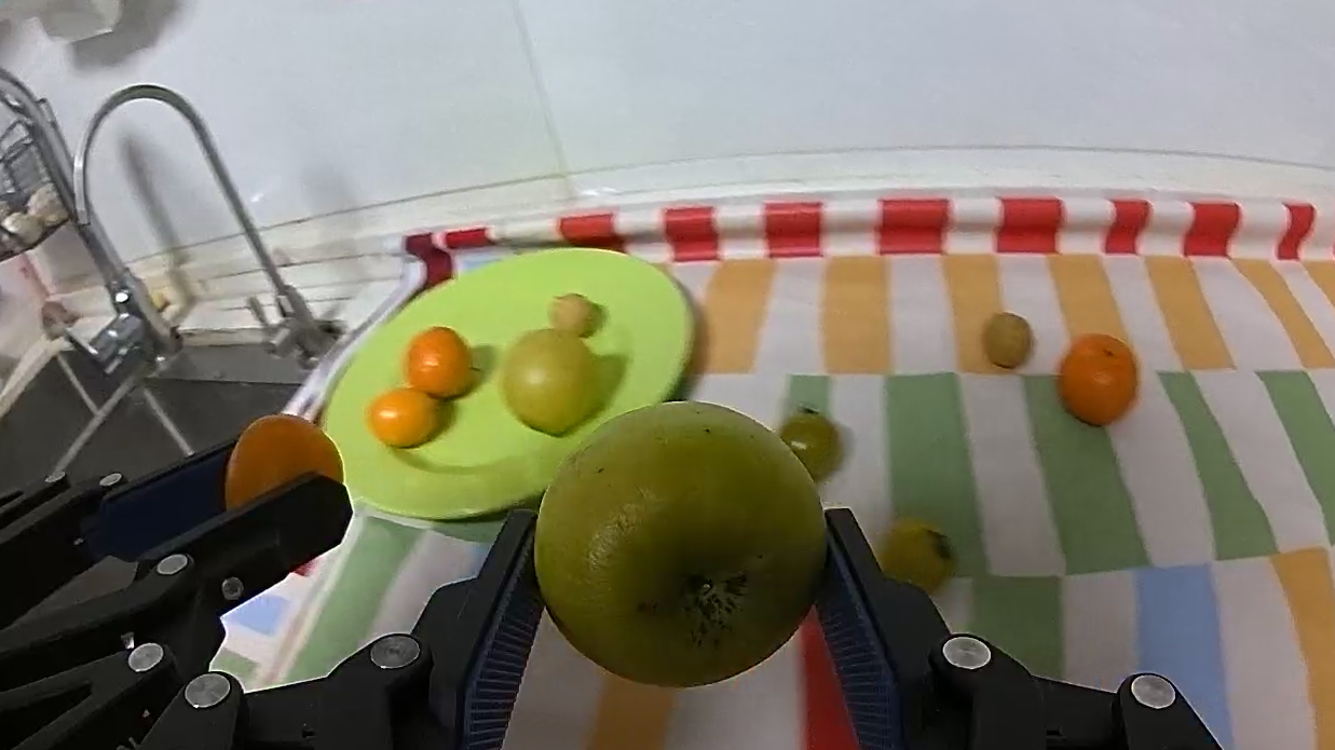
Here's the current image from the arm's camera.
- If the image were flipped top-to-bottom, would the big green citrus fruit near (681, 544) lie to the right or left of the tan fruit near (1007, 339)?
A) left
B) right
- A
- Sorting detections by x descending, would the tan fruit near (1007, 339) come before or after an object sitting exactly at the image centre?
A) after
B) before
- B
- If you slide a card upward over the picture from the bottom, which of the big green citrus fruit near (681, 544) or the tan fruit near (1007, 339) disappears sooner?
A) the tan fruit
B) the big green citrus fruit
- B
